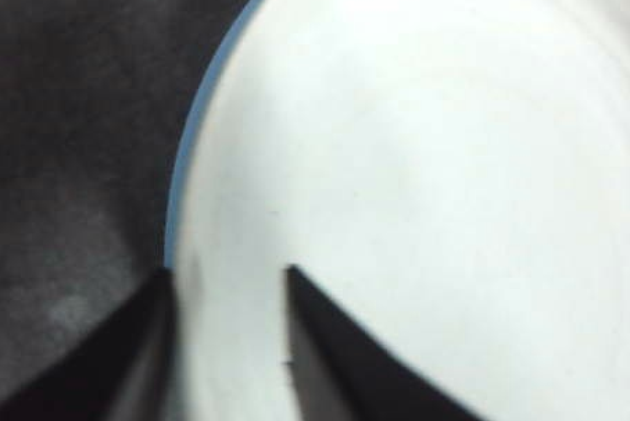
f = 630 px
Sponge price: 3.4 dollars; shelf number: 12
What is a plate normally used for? A plate is normally used for holding and serving food.
Estimate the distance between the fingertips and the white plate at (429, 149). A rough figure will do. 88 mm
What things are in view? A white plate with a blue rim, a dark surface, and two dark gripper fingers are in view.
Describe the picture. A close-up shows a white, blue-rimmed plate on a dark surface, with two blurry dark gripper fingers at the bottom edge.
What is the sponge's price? 3.4 dollars
